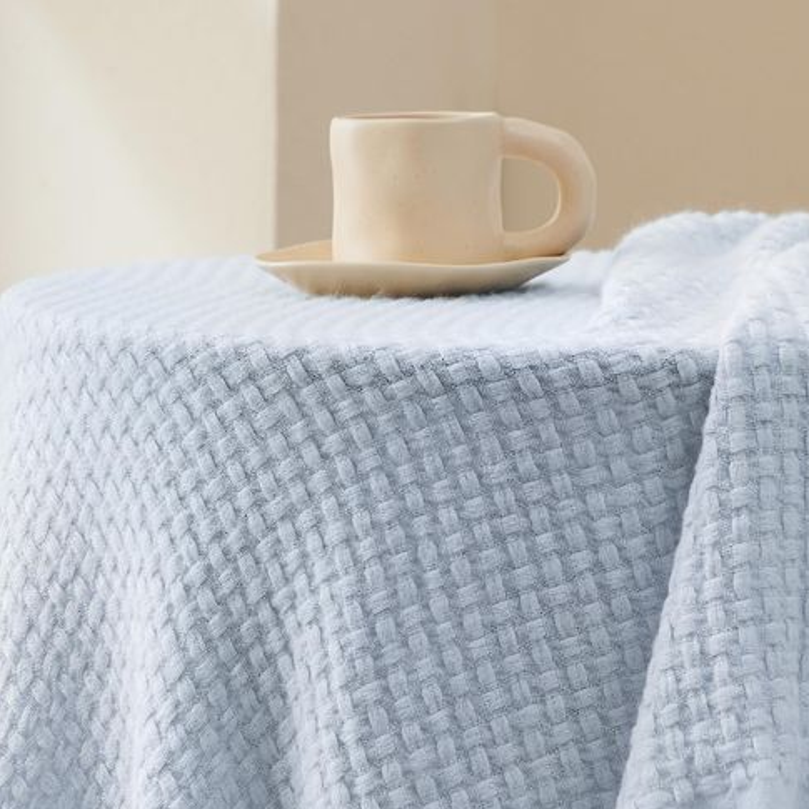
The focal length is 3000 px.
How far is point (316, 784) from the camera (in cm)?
121.3
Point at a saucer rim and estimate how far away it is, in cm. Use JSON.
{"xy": [324, 259], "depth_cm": 146.1}
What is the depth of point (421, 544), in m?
1.193
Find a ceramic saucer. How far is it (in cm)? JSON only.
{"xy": [397, 276], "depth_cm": 138.5}
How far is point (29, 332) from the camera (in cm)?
131.2
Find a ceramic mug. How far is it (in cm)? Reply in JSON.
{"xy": [449, 187], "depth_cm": 140.3}
